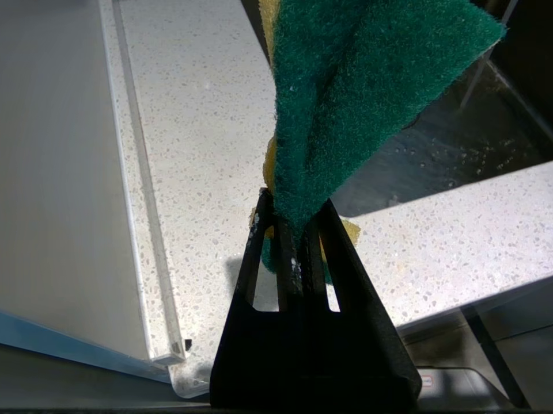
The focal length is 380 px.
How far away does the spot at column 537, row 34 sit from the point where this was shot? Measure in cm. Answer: 67 centimeters
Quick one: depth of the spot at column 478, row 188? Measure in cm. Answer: 37 centimeters
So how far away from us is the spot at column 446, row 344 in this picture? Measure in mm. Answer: 1023 millimeters
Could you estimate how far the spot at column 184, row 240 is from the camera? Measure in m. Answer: 0.35 meters
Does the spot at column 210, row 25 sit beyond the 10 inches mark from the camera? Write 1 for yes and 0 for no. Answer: 1
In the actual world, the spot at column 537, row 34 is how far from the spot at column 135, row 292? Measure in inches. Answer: 31 inches
